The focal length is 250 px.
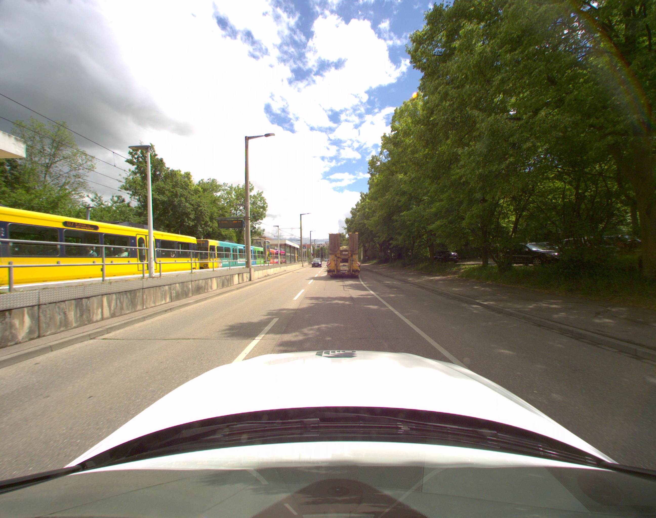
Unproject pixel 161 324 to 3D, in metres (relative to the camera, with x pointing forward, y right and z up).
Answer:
(5.73, -4.00, -1.54)

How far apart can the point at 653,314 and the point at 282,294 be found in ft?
34.4

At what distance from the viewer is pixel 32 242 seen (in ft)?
14.8

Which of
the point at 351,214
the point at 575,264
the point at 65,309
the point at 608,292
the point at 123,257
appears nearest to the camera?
the point at 65,309

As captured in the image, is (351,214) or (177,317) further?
(351,214)

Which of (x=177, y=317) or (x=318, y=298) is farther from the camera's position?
(x=318, y=298)

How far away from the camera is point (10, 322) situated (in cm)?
405

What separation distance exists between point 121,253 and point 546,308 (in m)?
18.1

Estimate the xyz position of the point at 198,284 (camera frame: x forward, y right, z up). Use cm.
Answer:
(981, -536, -107)

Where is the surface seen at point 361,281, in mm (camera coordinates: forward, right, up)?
(16306, 1891, -1556)

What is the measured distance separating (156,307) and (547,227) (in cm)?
1429

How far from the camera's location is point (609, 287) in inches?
305

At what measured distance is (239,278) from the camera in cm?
1415

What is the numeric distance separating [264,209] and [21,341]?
158 ft

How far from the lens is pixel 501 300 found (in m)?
7.88

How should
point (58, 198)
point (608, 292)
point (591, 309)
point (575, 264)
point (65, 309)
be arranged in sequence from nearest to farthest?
point (65, 309)
point (591, 309)
point (608, 292)
point (575, 264)
point (58, 198)

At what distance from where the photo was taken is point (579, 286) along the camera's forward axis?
8.64 m

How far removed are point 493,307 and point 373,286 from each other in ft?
20.7

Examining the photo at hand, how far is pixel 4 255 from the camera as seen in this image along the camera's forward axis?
8104 mm

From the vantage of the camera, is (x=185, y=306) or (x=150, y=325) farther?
(x=185, y=306)

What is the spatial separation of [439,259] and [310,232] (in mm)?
53166

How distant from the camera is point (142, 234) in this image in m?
14.1

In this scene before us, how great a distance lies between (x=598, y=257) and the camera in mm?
8781
